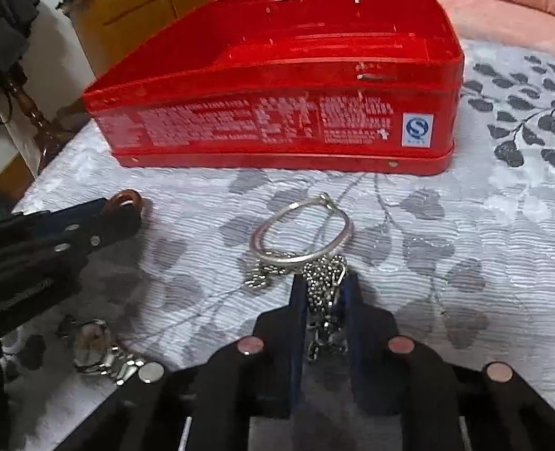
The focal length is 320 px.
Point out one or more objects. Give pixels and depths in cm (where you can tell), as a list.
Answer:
- tin (271, 120): 16.2 cm
- silver bangle (298, 257)
- beaded silver chain (321, 275)

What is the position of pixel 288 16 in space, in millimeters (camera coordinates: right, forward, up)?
(5, 308, 233)

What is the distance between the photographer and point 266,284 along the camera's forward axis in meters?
0.146

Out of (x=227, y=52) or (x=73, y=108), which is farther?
(x=73, y=108)

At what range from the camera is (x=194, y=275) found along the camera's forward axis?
15.9cm

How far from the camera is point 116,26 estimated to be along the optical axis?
1.136 m

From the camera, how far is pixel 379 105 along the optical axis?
138 millimetres

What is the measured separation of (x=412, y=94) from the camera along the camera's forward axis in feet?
0.419

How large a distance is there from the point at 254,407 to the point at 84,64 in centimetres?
204.0

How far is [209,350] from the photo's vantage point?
0.132 m

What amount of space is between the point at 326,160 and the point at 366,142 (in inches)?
1.02

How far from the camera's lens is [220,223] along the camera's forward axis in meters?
0.176

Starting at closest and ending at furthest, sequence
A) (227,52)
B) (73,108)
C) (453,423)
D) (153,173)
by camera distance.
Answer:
(453,423), (153,173), (227,52), (73,108)

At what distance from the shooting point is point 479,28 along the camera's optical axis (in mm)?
456

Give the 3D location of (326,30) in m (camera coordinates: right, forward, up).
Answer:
(0.048, 0.311, 0.216)

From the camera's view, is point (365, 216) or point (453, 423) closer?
point (453, 423)

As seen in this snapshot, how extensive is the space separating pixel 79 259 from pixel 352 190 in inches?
5.49
